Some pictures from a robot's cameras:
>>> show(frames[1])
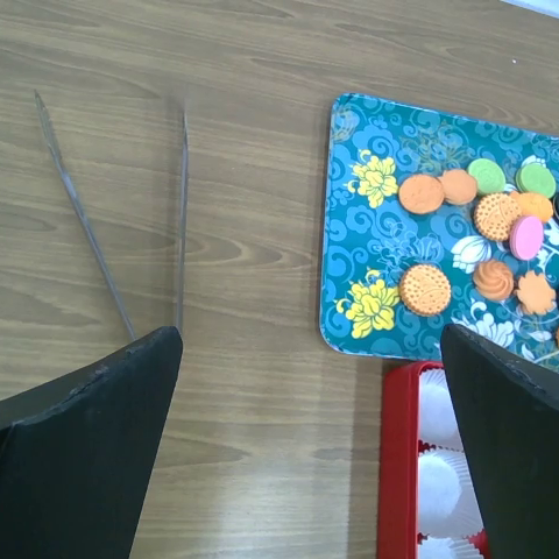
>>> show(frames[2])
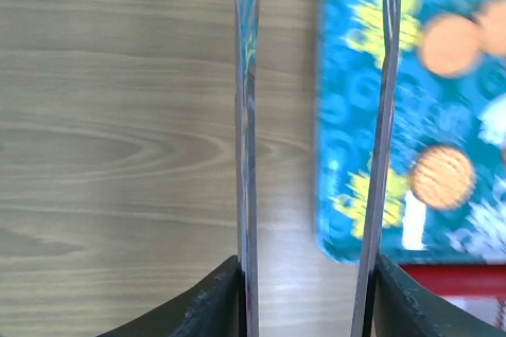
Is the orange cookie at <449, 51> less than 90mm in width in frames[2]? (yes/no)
Yes.
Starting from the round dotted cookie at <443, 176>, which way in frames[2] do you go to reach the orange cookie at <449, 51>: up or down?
Up.
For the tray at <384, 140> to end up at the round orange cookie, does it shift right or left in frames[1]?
Right.
